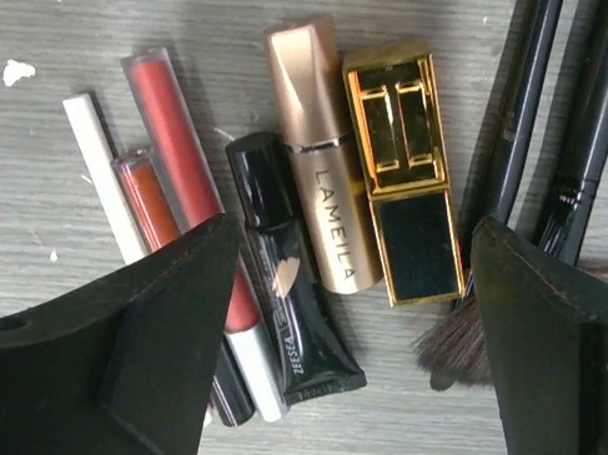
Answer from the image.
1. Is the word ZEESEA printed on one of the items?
Yes, it is
2. State the distance between the gripper fingertips and the black tube at (286, 263). Tell me briefly.
The fingertips are 26 millimetres from the black tube at (286, 263).
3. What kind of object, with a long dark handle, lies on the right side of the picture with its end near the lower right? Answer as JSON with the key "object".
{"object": "makeup brush"}
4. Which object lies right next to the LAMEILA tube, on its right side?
The shiny gold-and-black rectangular case
5. Looking at the image, is the gold-and-black lipstick at (406, 167) situated on the gripper's left or right? Tell me briefly.
Right, that's it.
